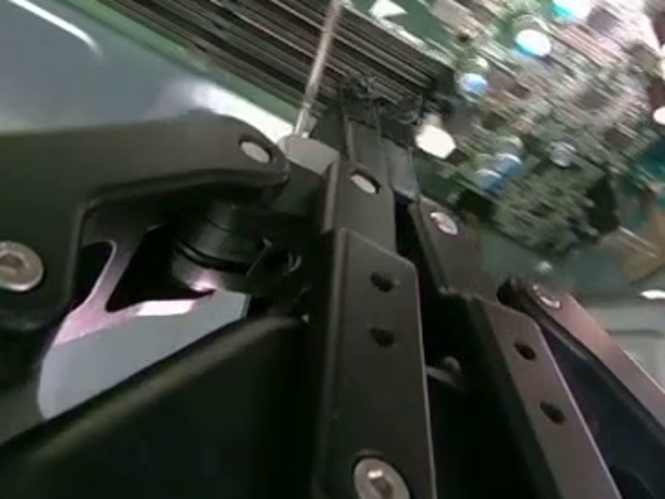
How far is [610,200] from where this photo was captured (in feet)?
0.746

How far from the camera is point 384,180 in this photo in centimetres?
12.6

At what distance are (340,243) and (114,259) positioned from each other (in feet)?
0.099

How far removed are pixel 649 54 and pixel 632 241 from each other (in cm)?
5.5

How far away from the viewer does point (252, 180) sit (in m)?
0.105

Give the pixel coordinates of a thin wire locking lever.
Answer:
(326, 37)

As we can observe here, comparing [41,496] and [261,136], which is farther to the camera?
[261,136]

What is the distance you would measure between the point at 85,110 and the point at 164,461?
154 mm

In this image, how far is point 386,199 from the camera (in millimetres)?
121

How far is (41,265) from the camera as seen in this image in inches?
2.85

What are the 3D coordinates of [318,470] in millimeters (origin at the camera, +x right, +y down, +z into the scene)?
(-1, 19, 63)

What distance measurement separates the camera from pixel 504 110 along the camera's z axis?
221 millimetres

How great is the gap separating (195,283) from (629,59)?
150mm

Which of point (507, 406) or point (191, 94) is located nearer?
point (507, 406)

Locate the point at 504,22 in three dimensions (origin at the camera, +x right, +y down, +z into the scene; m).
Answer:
(0.047, -0.063, 0.198)

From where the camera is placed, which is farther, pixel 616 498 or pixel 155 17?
pixel 155 17

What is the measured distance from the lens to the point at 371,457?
0.221 ft

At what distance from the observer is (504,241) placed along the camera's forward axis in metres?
0.262
